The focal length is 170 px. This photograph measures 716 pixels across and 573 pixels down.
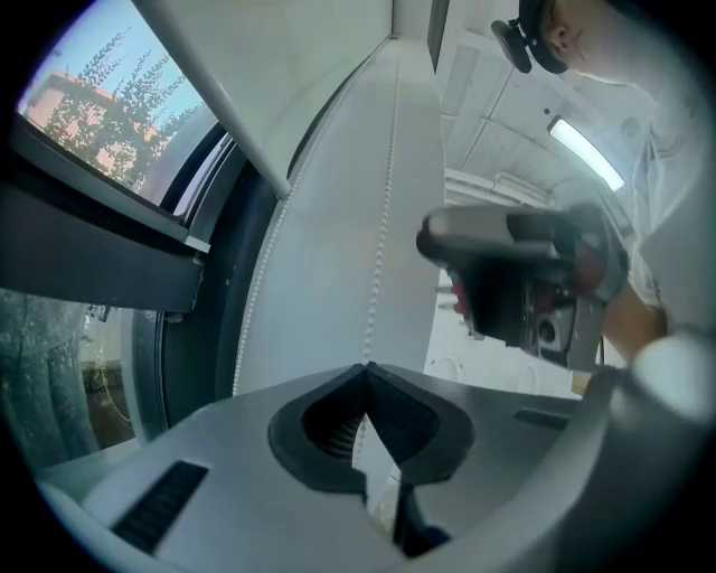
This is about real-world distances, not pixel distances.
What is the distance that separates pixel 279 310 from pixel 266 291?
0.029m

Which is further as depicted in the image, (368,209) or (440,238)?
(368,209)

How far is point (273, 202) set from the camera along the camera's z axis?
202 mm

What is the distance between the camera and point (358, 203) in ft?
0.666

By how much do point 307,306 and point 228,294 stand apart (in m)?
0.091

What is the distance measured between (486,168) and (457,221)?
7.547 feet

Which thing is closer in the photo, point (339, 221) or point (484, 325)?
point (484, 325)

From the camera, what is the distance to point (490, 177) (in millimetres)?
1503

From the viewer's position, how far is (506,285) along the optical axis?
0.310 ft

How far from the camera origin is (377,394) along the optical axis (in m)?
0.087

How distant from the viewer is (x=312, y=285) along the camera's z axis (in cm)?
18.7

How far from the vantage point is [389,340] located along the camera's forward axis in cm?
16.9

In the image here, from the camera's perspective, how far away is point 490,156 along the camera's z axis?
1.249 m

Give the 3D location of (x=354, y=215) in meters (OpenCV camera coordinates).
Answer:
(-0.006, -0.085, 0.200)

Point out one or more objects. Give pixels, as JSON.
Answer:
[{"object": "bead chain", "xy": [382, 237]}]

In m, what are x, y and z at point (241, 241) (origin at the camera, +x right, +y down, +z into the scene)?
(-0.137, -0.050, 0.169)

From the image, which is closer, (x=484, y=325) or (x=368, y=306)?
(x=484, y=325)

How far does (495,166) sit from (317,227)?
228.9 centimetres
